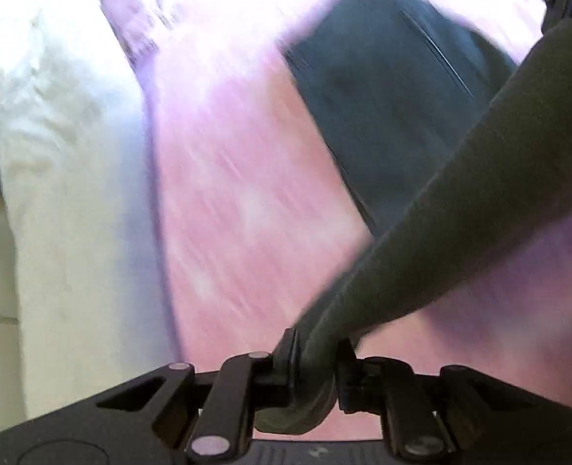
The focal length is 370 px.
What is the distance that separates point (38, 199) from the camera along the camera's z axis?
789 mm

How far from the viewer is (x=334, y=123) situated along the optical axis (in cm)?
43.3

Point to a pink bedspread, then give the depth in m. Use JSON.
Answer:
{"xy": [237, 214], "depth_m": 0.505}

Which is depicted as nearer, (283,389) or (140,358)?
(283,389)

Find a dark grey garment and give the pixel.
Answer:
[462, 214]

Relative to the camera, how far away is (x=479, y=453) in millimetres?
51

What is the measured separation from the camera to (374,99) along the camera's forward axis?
1.299ft

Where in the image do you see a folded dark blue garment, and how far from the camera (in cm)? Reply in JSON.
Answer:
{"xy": [384, 87], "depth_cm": 38.9}

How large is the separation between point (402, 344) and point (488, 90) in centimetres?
27.6

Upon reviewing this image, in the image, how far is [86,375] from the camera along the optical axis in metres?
0.469

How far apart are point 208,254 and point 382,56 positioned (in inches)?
13.95

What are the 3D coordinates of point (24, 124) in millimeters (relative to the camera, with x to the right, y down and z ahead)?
(-738, -313, 797)

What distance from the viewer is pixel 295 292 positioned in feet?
1.397

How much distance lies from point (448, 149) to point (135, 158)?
19.71 inches

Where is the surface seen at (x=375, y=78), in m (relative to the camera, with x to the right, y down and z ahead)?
(0.101, -0.183, 0.396)

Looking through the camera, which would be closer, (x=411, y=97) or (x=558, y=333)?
(x=558, y=333)

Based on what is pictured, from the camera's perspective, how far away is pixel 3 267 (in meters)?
1.478

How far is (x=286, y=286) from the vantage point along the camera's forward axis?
1.427 ft

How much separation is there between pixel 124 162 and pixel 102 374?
347 millimetres

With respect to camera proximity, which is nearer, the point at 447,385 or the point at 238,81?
the point at 447,385
